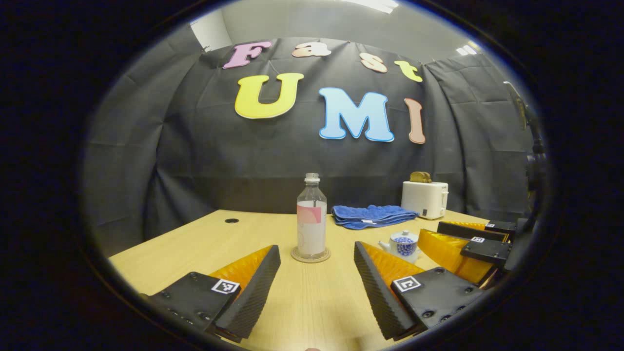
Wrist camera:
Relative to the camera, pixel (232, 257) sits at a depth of 0.28 meters.
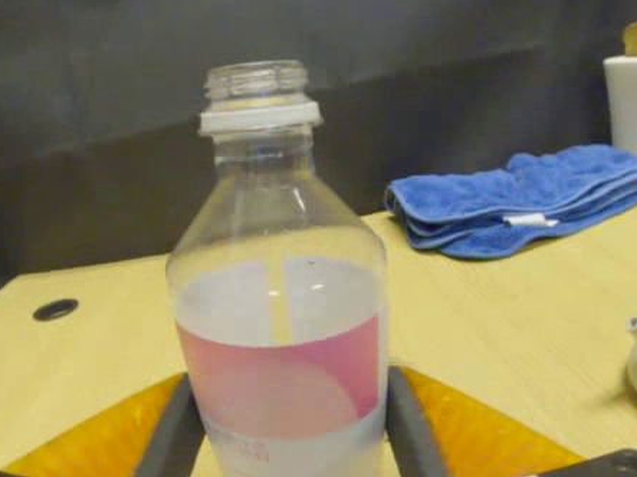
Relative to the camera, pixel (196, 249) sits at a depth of 0.11 meters.
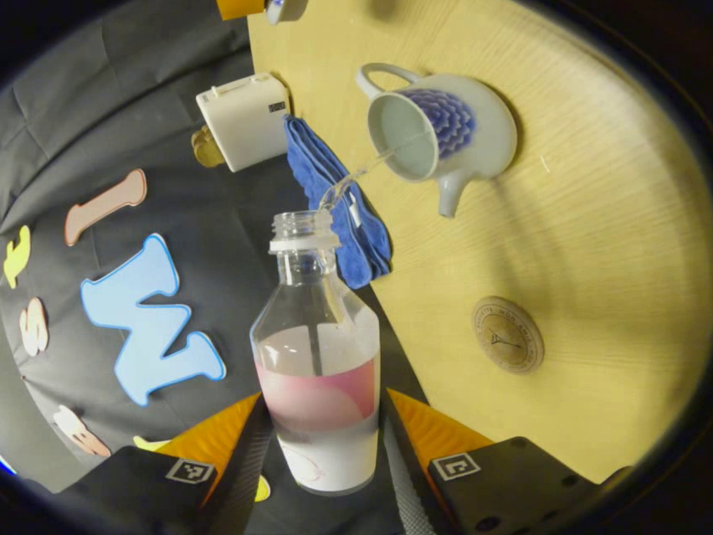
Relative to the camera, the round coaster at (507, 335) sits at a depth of 0.24 meters.
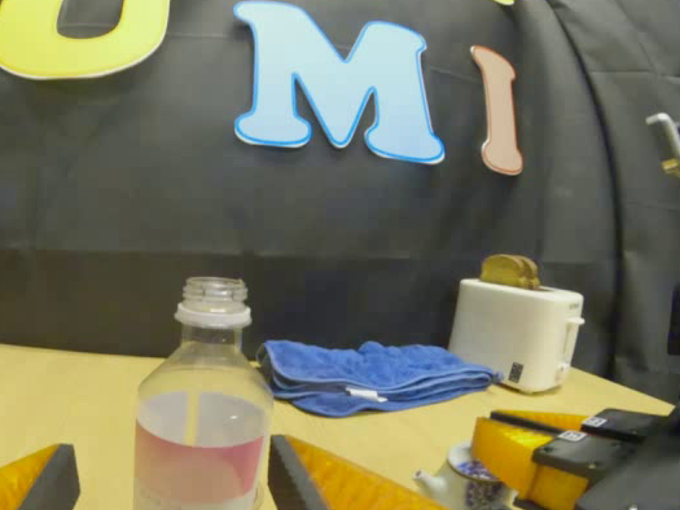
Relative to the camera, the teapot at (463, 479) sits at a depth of 0.23 meters.
